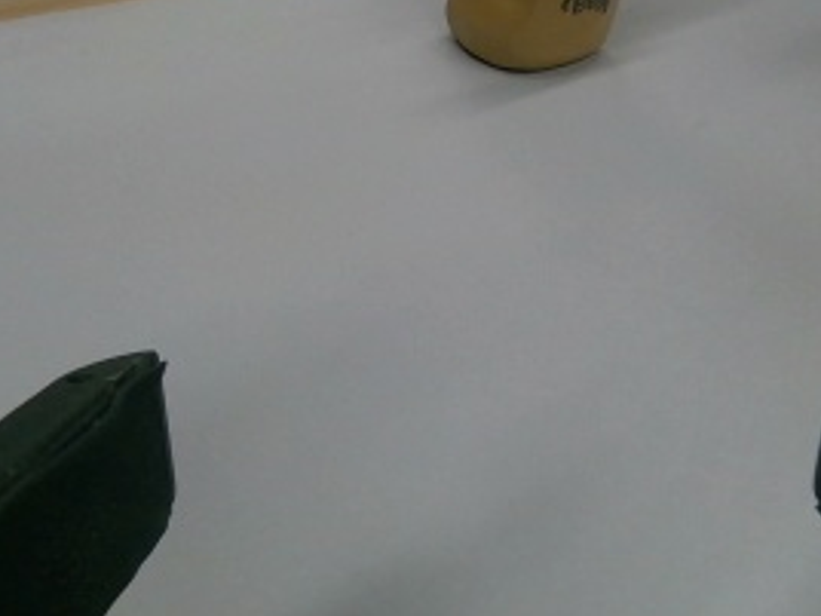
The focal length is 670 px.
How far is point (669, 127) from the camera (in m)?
0.295
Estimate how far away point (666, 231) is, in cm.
24.0
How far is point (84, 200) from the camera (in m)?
0.228
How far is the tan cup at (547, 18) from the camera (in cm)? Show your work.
Actual size ≈ 7.8 cm
Opposite edges: (448, 18), (611, 18)
Size in pixels = 611 − 448 = 163 px
Depth = focal length × actual size ÷ size in pixels = 670 × 7.8 ÷ 163 = 32.1 cm
